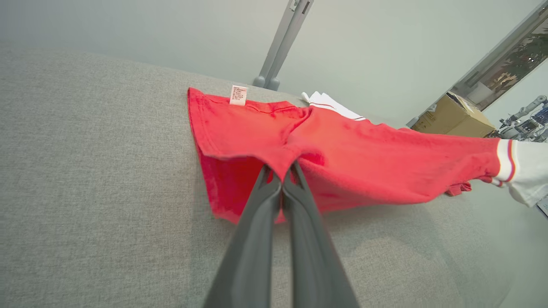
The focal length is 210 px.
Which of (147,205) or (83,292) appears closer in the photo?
(83,292)

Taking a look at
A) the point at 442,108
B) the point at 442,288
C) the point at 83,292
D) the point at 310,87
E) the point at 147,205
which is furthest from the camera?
the point at 442,108

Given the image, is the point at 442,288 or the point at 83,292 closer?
the point at 83,292

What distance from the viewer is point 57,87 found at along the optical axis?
221mm

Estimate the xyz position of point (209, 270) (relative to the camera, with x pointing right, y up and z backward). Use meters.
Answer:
(-0.054, -0.102, -0.173)

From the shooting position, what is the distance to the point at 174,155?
0.226 meters

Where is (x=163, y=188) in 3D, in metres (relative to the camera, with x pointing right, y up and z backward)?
(-0.105, -0.038, -0.199)

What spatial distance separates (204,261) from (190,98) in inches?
8.25

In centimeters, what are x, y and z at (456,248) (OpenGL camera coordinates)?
(30.5, -16.6, -33.5)

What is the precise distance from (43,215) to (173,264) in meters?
0.104

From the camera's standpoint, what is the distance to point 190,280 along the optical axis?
0.538 ft

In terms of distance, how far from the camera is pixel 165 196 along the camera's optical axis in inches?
7.67

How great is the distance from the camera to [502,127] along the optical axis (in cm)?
208.6

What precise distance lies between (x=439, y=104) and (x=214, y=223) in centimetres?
127.7

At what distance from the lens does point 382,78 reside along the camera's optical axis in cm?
82.0

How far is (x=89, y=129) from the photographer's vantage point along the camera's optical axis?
20.6cm

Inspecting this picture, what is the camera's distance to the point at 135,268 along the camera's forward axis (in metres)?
0.154

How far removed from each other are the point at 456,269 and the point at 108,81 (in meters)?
0.560

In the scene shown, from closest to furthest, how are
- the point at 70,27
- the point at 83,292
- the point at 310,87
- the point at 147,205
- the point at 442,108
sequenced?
the point at 83,292
the point at 147,205
the point at 70,27
the point at 310,87
the point at 442,108

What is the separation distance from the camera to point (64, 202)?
159 millimetres

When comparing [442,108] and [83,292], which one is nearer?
[83,292]

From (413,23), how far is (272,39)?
0.485m

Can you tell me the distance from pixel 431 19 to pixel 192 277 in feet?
3.120
